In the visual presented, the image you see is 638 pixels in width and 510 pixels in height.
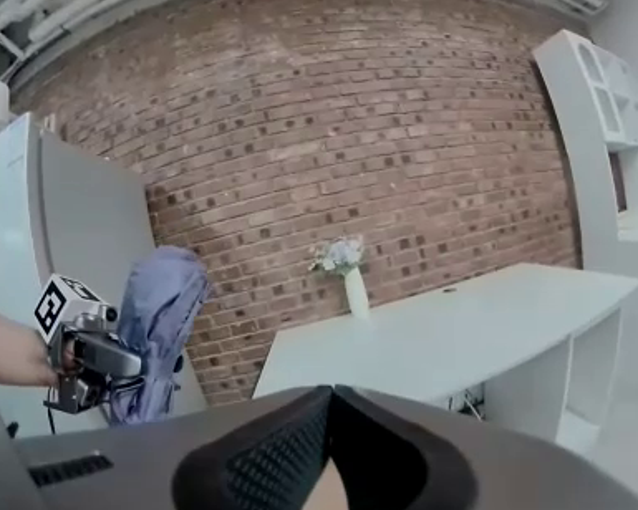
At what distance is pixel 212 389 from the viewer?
3.323ft

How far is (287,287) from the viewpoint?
1.01m

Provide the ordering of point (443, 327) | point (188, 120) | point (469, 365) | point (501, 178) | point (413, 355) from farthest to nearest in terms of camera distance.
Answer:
point (501, 178)
point (188, 120)
point (443, 327)
point (413, 355)
point (469, 365)

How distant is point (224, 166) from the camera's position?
969 millimetres

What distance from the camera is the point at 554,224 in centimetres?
107.1

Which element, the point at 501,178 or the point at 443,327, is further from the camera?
the point at 501,178

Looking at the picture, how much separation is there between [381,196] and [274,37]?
2.956 ft

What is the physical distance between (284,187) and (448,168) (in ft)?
2.41

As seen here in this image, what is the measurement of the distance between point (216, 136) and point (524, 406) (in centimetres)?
163.0

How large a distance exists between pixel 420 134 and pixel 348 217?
19.91 inches

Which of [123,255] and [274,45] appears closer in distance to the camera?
[123,255]

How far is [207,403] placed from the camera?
101.3cm

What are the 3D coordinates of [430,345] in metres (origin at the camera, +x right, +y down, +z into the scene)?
(0.296, 0.241, 0.609)

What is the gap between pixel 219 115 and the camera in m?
0.96

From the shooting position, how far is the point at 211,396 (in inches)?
39.92

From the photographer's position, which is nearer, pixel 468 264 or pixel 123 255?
pixel 123 255

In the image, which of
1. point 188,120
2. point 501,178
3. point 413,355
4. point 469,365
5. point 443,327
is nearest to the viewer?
point 469,365

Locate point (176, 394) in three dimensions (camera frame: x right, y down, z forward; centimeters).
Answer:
(-52.4, 50.4, 77.1)

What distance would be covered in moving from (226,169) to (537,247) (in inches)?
62.04

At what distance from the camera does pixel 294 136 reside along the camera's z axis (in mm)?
980

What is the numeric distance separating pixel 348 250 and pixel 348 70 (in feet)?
2.69

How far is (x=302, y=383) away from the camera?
581 mm

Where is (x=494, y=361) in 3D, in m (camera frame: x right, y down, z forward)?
(0.382, 0.232, 0.447)
